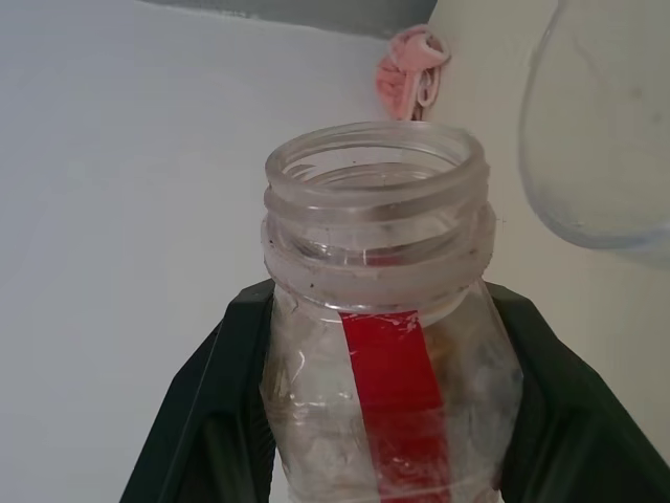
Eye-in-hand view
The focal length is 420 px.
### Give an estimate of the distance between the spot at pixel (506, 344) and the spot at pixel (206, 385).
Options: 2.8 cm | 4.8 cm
4.8 cm

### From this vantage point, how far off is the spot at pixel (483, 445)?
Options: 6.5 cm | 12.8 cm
6.5 cm

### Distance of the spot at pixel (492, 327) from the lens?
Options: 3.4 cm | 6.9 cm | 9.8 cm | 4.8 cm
6.9 cm

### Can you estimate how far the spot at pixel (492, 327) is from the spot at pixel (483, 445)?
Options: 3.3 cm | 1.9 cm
1.9 cm

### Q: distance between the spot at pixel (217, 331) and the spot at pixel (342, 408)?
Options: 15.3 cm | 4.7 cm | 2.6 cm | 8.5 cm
2.6 cm

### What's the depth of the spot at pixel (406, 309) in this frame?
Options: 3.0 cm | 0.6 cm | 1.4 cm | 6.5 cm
6.5 cm

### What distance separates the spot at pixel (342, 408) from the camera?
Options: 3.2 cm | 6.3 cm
6.3 cm

